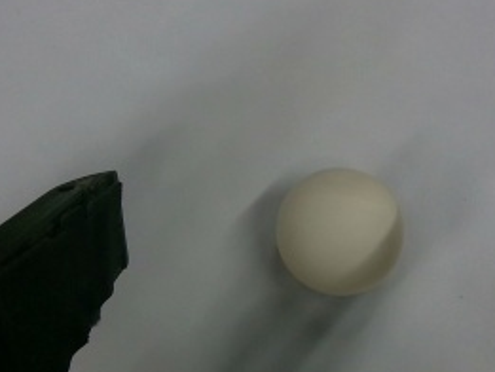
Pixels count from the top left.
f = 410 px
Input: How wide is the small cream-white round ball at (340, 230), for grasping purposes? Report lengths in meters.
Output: 0.04 m
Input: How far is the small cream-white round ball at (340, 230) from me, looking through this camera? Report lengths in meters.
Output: 0.12 m
